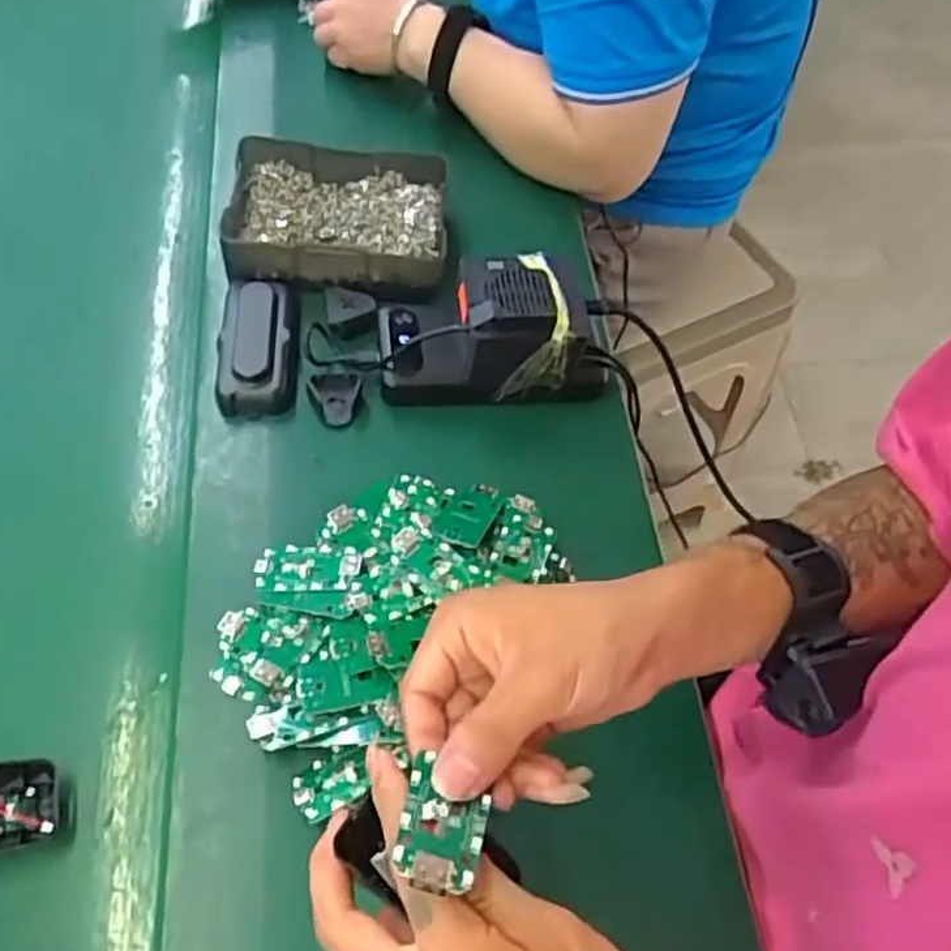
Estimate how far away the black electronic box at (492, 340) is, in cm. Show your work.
Endpoints: (379, 337), (594, 328)
Real size: about 14.2 cm
Size in pixels = sqrt((594 - 379)^2 + (337 - 328)^2) = 215 px
Focal length: about 810 px
Depth = focal length * real size / size in pixels = 810 * 14.2 / 215 = 53.5 cm
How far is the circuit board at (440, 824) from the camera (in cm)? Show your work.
Endpoints: (435, 754), (405, 881)
Real size: about 4.8 cm
Size in pixels = sqrt((435 - 405)^2 + (881 - 754)^2) = 130 px
Depth = focal length * real size / size in pixels = 810 * 4.8 / 130 = 29.9 cm
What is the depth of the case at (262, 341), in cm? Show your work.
Endpoints: (263, 281), (253, 419)
Real size: about 9.5 cm
Size in pixels = sqrt((263 - 253)^2 + (419 - 281)^2) = 138 px
Depth = focal length * real size / size in pixels = 810 * 9.5 / 138 = 55.8 cm
